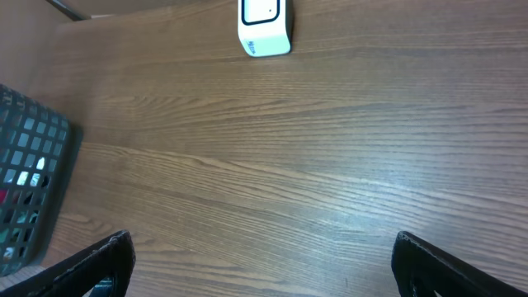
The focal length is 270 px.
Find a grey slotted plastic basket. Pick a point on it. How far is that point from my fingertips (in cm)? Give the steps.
Where the fingertips would meet: at (260, 245), depth ≈ 9.5 cm
Grey slotted plastic basket: at (41, 137), depth ≈ 55.5 cm
Forward = object depth − fingertip depth = 55.5 − 9.5 = 46.0 cm
Right of the fingertips ≈ -46.1 cm
Down from the fingertips ≈ -5.6 cm
Distance = √(forward² + right² + down²) = √(46.0² + (-46.1)² + (-5.6)²) = 65.4 cm
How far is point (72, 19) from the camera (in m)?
0.911
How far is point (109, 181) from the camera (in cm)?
57.7
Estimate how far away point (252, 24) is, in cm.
46.6
